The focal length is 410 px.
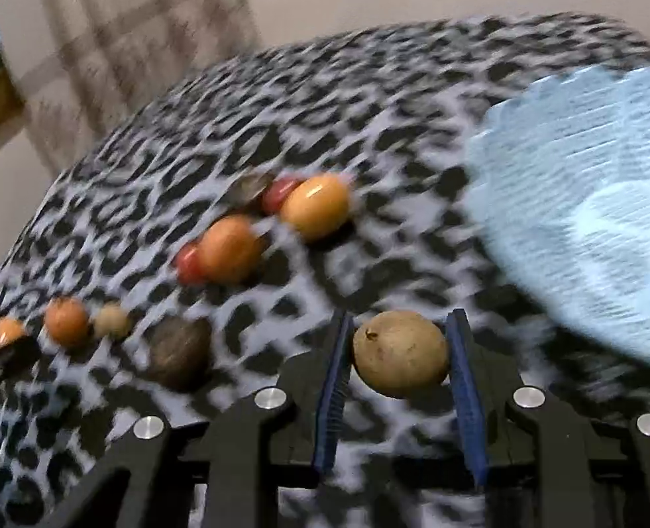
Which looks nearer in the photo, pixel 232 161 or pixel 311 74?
pixel 232 161

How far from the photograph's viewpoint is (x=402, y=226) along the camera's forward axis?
243 millimetres

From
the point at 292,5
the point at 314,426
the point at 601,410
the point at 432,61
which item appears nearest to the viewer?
the point at 314,426

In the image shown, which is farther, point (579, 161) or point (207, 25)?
point (207, 25)

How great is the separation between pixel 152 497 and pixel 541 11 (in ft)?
4.15

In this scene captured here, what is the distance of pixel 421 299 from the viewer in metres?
0.21

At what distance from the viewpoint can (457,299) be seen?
0.20 metres

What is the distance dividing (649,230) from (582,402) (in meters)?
0.11

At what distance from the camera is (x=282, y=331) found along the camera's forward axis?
0.729 ft

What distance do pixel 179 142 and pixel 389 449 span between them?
0.40 m

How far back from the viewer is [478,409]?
3.00 inches

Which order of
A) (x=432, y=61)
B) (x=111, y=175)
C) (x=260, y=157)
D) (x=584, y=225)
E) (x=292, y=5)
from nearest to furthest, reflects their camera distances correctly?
(x=584, y=225) < (x=260, y=157) < (x=432, y=61) < (x=111, y=175) < (x=292, y=5)

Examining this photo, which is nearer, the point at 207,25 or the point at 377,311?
the point at 377,311

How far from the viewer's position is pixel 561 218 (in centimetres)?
20.1

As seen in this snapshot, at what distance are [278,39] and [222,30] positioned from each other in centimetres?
20.1

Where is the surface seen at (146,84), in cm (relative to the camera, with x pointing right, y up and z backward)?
(-45.2, 41.5, -85.9)

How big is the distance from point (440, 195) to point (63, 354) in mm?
304

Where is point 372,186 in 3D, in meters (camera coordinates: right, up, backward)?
(0.033, 0.054, -0.278)

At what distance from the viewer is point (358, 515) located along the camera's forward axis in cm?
14.3

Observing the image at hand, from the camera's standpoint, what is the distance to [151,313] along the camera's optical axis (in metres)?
0.27

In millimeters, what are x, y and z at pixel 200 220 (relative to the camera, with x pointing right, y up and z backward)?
(-102, 33, -320)

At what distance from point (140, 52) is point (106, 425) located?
0.95 meters

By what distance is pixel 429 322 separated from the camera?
11.3 cm
